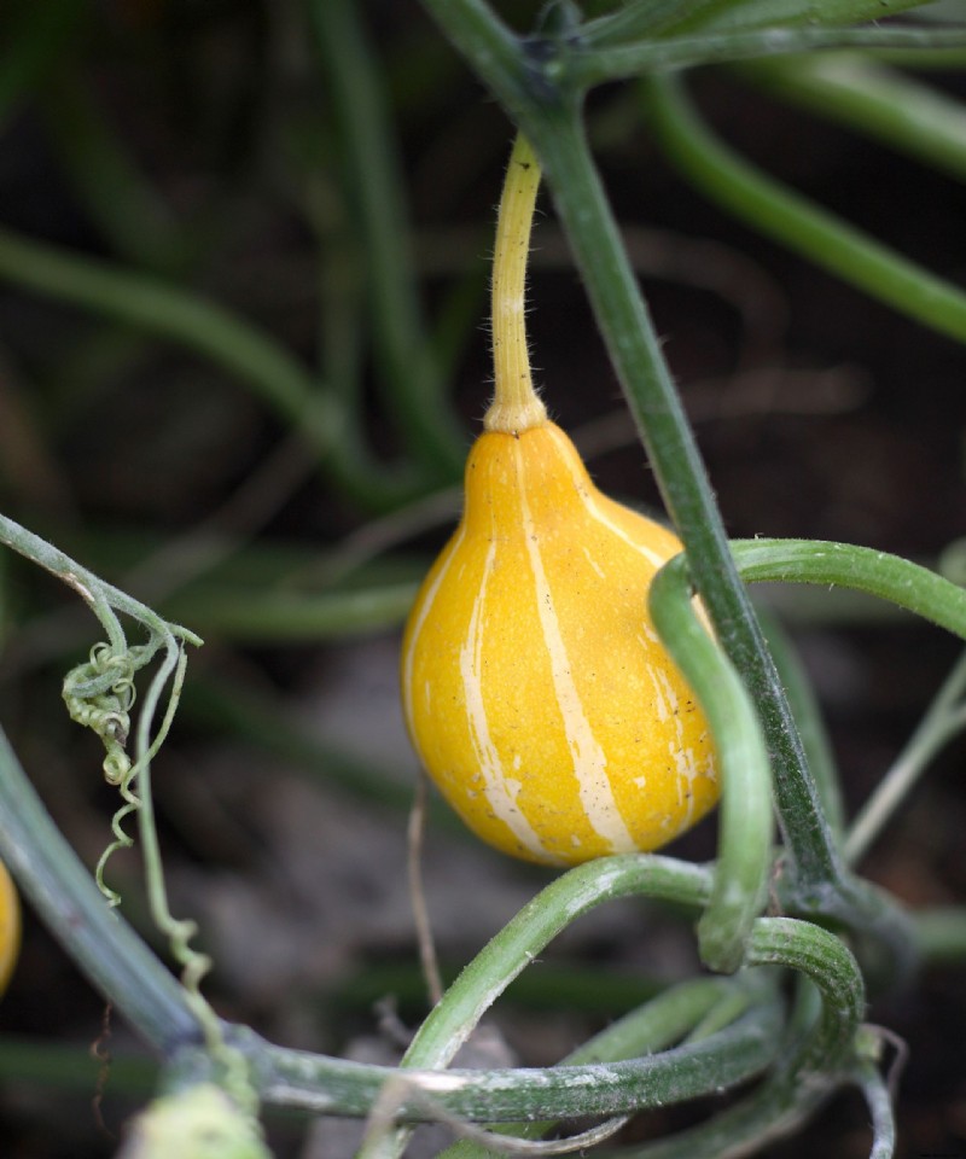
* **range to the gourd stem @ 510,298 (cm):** 38.3
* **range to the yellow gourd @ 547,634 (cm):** 38.9
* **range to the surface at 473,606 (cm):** 39.7
